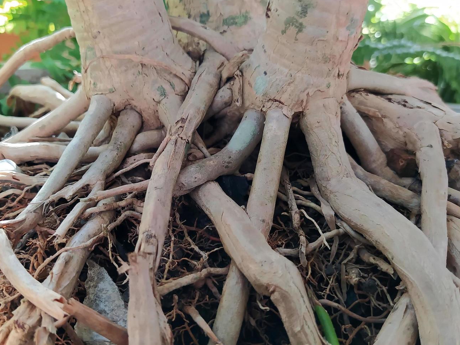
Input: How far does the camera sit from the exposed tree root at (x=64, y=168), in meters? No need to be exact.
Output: 0.31 m
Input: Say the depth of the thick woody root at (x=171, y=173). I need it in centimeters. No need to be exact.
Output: 28 cm
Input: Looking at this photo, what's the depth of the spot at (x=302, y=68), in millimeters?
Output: 312 mm
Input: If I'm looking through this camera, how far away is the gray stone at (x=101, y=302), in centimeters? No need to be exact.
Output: 27 cm
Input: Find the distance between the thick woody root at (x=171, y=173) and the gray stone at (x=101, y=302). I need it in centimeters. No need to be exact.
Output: 9 cm
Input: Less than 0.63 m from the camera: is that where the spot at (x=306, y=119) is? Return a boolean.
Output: true
